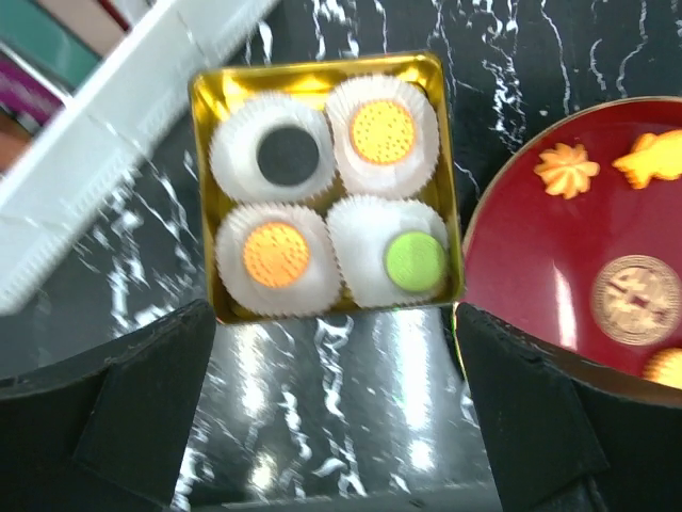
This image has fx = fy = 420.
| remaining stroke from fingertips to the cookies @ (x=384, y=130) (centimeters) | 19 |
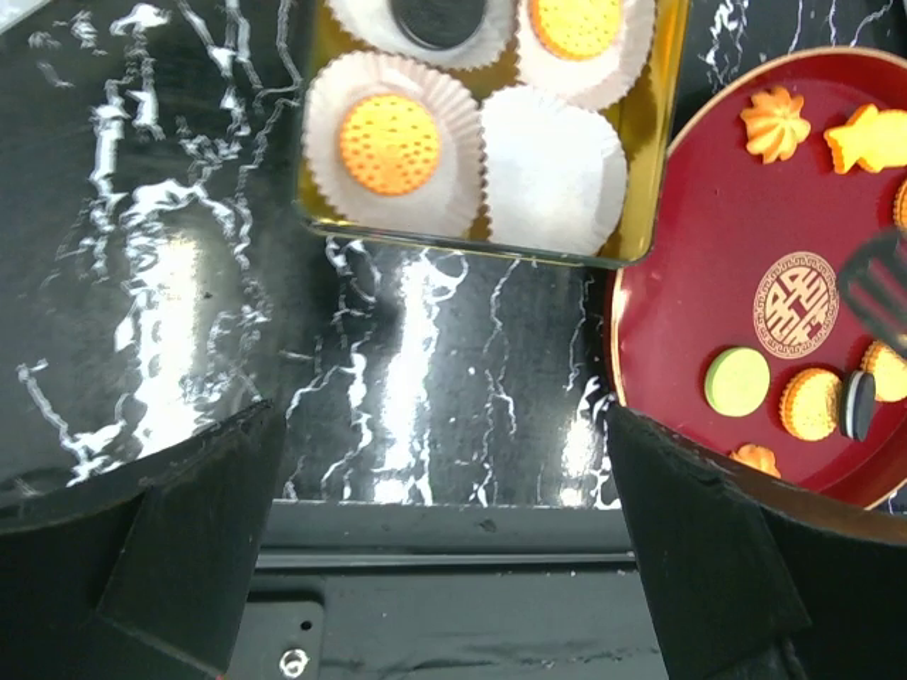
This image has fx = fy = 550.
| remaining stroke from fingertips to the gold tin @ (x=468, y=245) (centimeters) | 11 |
